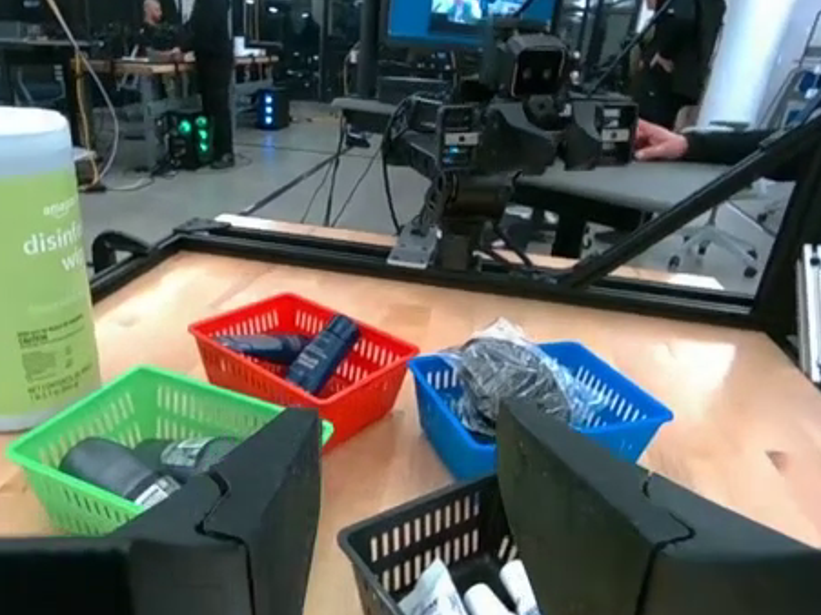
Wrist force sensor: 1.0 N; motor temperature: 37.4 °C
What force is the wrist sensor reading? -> 1.0 N
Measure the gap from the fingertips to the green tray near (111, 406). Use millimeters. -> 341
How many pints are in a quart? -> Two pints
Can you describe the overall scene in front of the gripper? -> A light wooden table holds several colourful plastic baskets with small items inside, and a tub of wipes stands on the left. A dark frame runs along the edge of the table, with another piece of robotic equipment mounted at the far side. Behind it is a workspace with people, desks, a chair and a screen.
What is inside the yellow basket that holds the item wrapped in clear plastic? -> The basket holding the plastic-wrapped item is blue, not yellow, and the item inside looks dark grey under the wrap.
